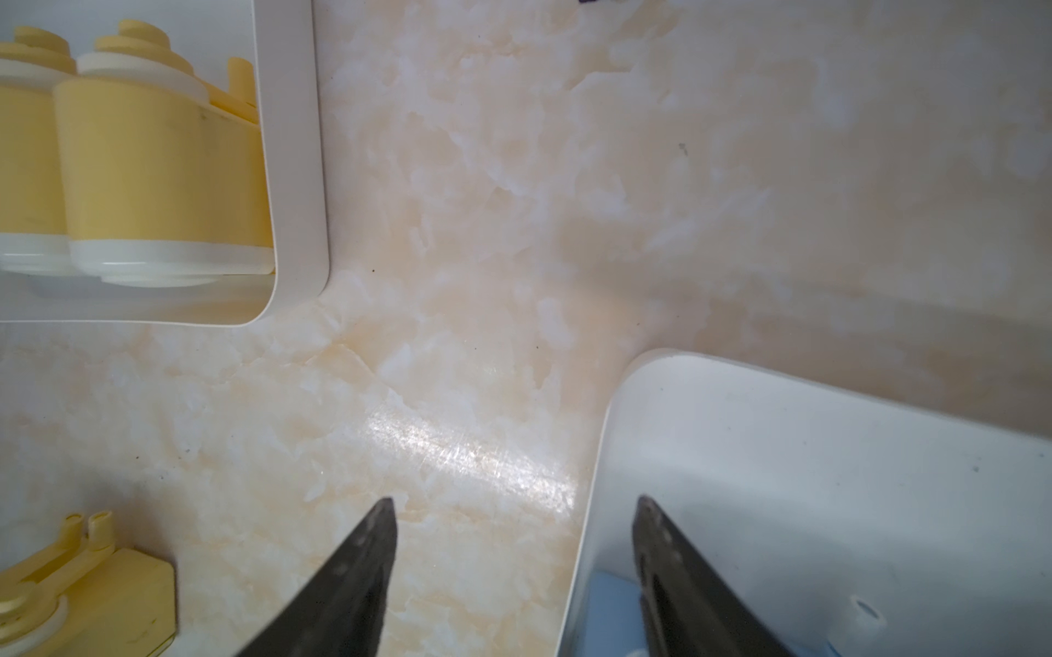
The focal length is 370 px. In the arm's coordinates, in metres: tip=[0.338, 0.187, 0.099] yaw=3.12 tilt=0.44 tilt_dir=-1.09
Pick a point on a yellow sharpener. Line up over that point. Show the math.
Yellow sharpener: pixel (89, 596)
Where the gripper would land: (557, 413)
Gap right in the image ≈ -0.272 m
Gap up in the image ≈ -0.117 m
Image right, in the arm's axes = (cos(yaw), sin(yaw)) = (cos(3.12), sin(3.12)) = (-1.000, 0.022)
Image up, in the arm's axes = (-sin(yaw), cos(yaw)) = (-0.022, -1.000)
Move = gap right × image right + gap up × image up = -0.272 × (-1.000, 0.022) + (-0.117) × (-0.022, -1.000) = (0.275, 0.111) m
Target = tip + move = (0.338, 0.187) + (0.275, 0.111) = (0.613, 0.298) m
Length of the move = √(0.275² + 0.111²) = 0.297 m
Lined up before moving (within 0.02 m)? 0.297 ≥ 0.02, so no
